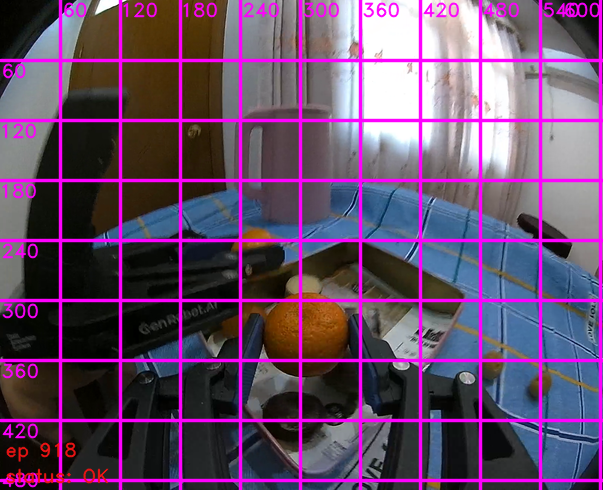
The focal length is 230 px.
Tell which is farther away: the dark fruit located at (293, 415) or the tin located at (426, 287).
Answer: tin
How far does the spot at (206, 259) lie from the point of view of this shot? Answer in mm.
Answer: 159
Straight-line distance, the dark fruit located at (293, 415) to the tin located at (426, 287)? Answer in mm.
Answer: 172
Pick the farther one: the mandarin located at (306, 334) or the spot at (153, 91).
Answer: spot at (153, 91)
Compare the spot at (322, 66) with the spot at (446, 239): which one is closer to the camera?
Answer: spot at (446, 239)
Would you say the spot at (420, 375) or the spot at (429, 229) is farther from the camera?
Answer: spot at (429, 229)
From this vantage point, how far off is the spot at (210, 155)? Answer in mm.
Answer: 911
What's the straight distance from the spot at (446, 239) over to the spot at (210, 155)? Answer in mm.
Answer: 983
